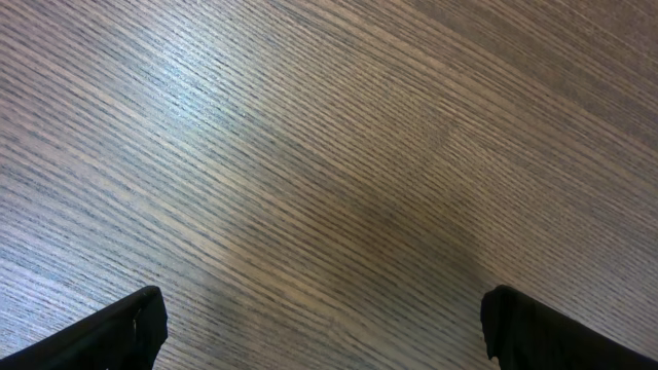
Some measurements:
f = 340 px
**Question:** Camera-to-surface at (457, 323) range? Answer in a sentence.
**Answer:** The camera is 140mm from the surface at (457, 323).

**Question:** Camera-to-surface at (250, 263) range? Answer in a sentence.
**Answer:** The camera is 131mm from the surface at (250, 263).

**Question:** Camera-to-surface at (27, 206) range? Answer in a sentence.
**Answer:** The camera is 123mm from the surface at (27, 206).

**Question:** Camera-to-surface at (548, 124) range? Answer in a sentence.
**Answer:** The camera is 143mm from the surface at (548, 124).

